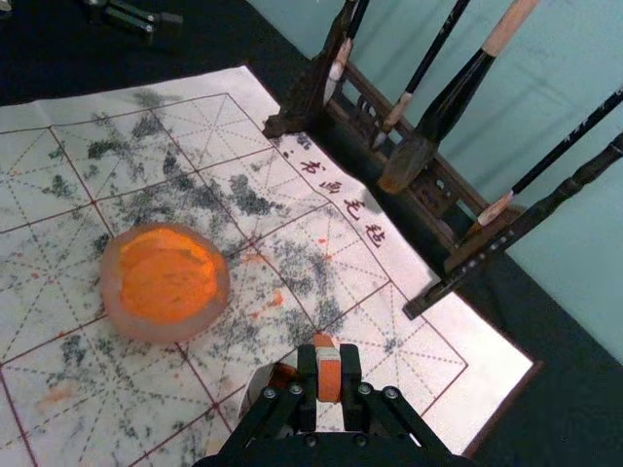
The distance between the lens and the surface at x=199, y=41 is 51 cm.
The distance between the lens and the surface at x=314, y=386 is 15 cm.
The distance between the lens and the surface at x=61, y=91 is 39 cm.
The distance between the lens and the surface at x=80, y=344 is 26 cm.
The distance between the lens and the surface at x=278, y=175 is 41 cm.
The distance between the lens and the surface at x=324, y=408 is 29 cm.
